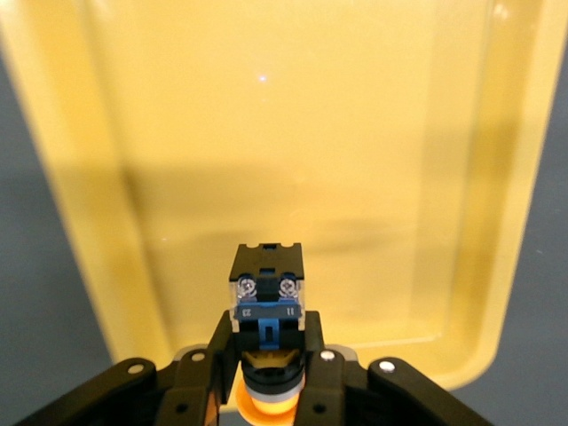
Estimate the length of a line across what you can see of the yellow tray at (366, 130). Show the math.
Physical size ~ 26.9 cm
Edge pixels: (53, 193), (530, 193)
Size in pixels = 530 - 53 = 477 px
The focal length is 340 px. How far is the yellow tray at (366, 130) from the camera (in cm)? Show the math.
Depth = focal length * physical size / size in pixels = 340 * 26.9 / 477 = 19.2 cm
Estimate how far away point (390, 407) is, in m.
0.101
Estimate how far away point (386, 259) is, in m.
0.243
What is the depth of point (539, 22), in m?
0.170
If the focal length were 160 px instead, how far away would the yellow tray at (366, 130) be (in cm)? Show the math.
Depth = focal length * physical size / size in pixels = 160 * 26.9 / 477 = 9.0 cm
